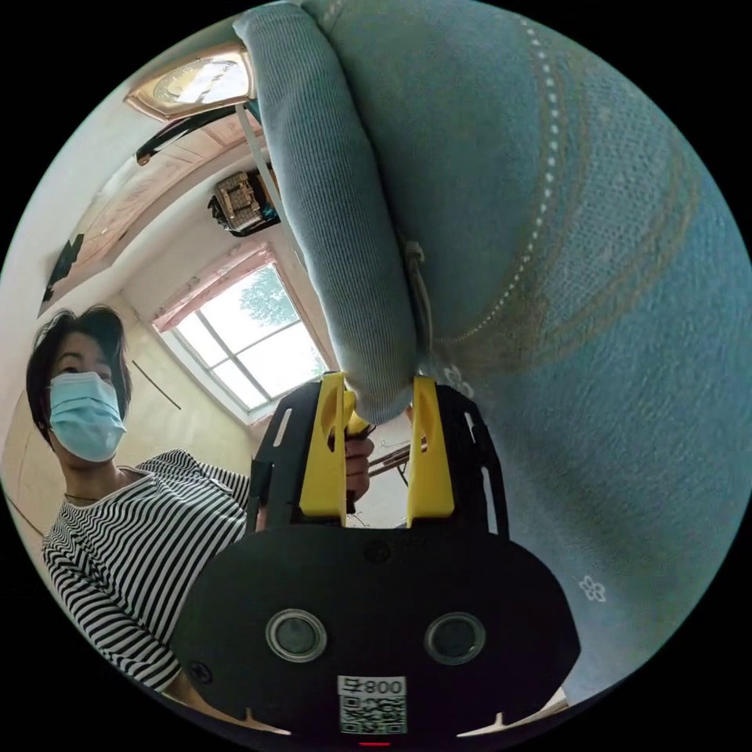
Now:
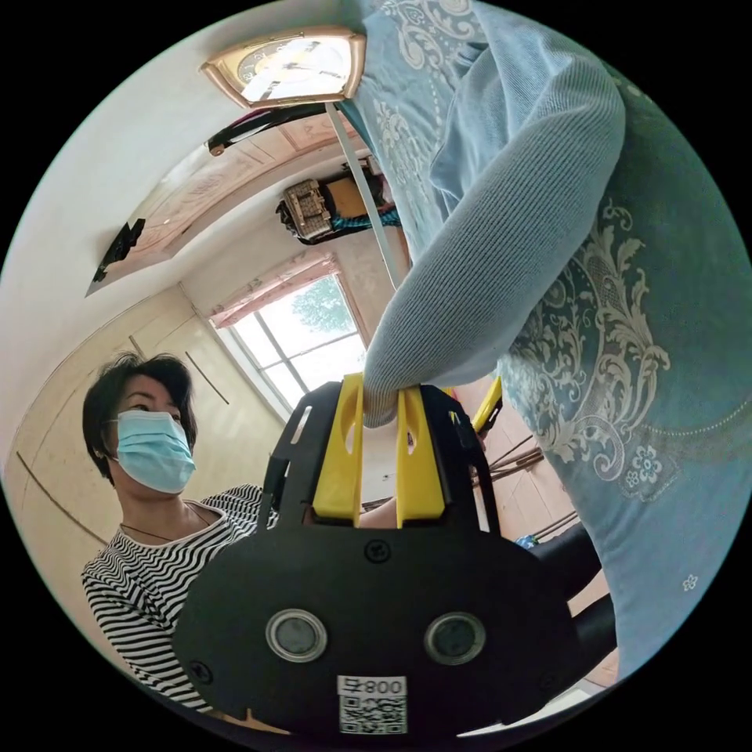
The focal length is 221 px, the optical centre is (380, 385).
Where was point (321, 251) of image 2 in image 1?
[256, 241]
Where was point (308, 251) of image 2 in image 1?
[242, 242]
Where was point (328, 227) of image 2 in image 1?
[259, 217]
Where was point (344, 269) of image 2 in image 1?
[280, 257]
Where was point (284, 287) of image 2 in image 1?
[222, 282]
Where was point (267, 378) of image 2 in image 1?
[216, 377]
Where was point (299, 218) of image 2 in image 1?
[229, 212]
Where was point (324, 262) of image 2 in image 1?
[260, 253]
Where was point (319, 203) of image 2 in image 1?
[248, 194]
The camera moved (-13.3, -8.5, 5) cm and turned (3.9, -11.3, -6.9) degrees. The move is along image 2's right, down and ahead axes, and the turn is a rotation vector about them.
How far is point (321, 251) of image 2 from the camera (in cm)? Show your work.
Match in image 1: (256, 241)
Lens distortion: too large to triangulate
Depth: about 356.4 cm
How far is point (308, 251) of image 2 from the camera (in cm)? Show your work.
Match in image 1: (242, 242)
Lens distortion: too large to triangulate
Depth: about 353.2 cm
